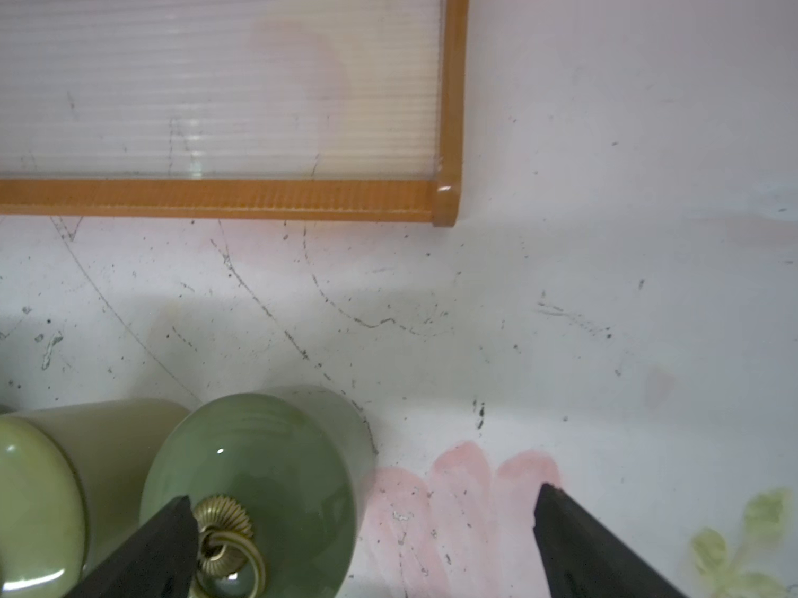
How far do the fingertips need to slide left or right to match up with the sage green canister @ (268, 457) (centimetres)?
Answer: left by 3.0
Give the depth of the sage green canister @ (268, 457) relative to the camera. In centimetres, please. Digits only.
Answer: 11.0
